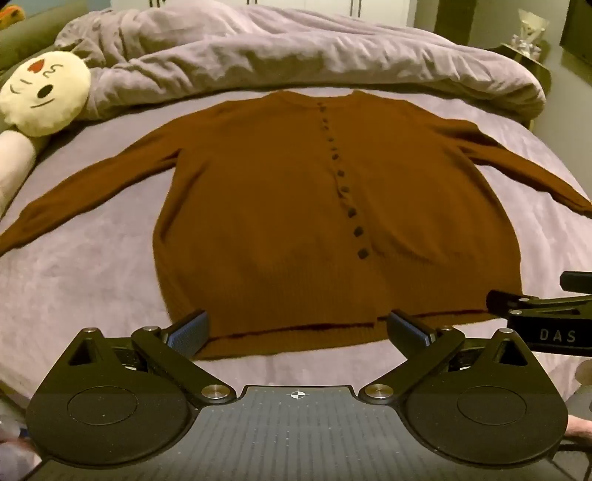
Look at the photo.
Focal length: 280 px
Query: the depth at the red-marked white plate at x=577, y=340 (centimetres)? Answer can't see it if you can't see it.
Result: can't see it
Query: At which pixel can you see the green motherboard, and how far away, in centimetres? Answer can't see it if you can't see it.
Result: can't see it
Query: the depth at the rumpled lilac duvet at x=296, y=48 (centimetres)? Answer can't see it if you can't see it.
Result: 52.4 cm.
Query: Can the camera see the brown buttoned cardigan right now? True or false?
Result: True.
